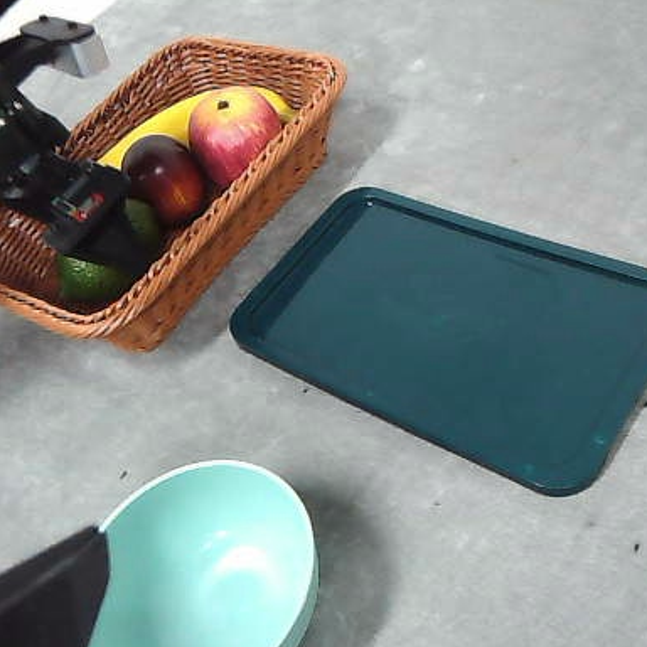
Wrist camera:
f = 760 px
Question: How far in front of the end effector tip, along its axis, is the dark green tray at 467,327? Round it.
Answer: 0.35 m

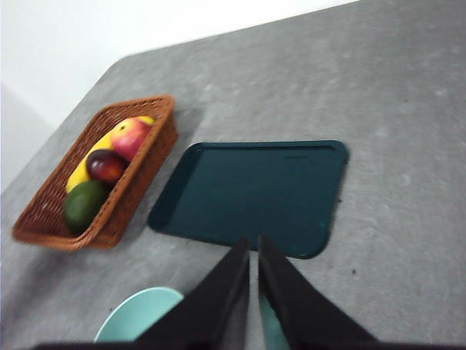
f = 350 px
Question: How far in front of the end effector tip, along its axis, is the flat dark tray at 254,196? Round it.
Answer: 0.30 m

